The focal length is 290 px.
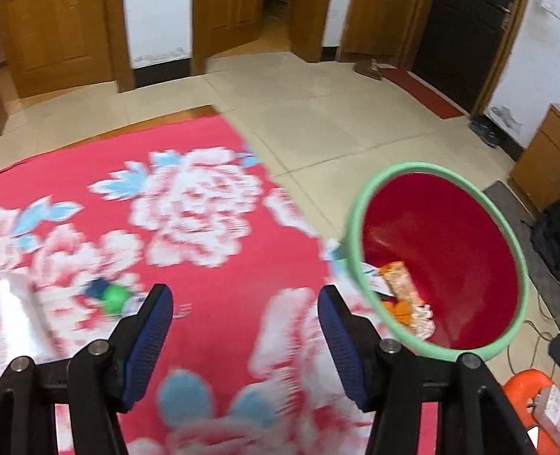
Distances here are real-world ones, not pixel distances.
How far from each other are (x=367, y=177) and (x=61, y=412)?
1211 millimetres

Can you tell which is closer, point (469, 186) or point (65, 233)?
point (65, 233)

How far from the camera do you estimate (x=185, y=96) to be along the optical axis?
1366 mm

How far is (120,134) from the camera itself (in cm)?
28.4

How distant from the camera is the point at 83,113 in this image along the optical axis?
1190mm

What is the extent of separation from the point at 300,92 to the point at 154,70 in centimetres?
85.5

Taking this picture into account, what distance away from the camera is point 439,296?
438mm

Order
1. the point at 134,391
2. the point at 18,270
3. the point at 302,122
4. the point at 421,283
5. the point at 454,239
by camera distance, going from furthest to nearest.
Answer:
the point at 302,122
the point at 421,283
the point at 454,239
the point at 18,270
the point at 134,391

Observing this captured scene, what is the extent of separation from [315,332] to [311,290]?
3.2cm

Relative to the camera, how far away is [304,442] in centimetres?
13.9

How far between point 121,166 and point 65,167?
68 millimetres

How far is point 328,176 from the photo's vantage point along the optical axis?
1.13m

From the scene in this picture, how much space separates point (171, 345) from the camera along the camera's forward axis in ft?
0.54

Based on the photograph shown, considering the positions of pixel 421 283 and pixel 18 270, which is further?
pixel 421 283

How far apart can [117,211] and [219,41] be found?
2032 millimetres

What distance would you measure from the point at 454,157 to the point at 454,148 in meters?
0.12

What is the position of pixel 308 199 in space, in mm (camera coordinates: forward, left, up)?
(1036, -101, 98)

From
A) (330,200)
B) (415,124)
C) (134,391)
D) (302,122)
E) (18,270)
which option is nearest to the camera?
(134,391)

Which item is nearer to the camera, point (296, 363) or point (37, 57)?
point (296, 363)

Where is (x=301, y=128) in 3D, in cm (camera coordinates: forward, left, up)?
(131.3, -10.5, 46.4)

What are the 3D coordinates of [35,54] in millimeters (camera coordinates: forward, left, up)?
(1069, 1484, 1073)

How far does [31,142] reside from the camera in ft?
3.34

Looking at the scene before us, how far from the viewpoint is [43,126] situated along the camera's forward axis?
1.10 meters
